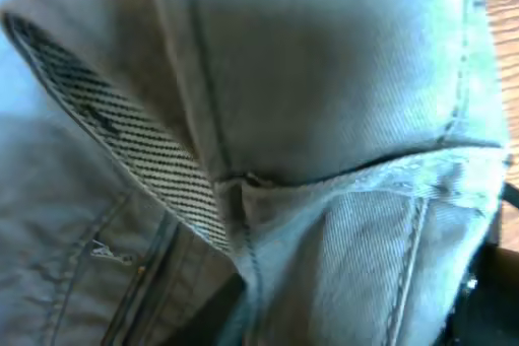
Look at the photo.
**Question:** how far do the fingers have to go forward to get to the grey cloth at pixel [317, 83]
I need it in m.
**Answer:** Roughly 0.013m.

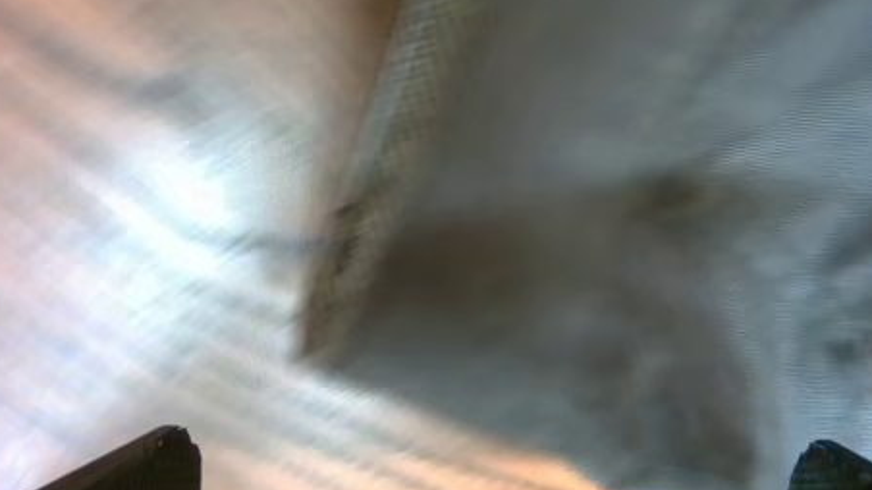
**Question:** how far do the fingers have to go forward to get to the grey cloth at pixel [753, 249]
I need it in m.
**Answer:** Roughly 0.031m.

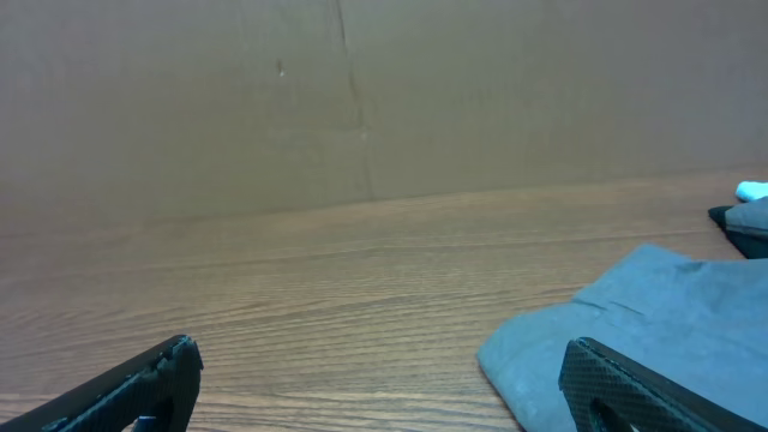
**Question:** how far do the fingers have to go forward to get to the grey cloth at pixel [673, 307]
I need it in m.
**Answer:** Roughly 0.198m.

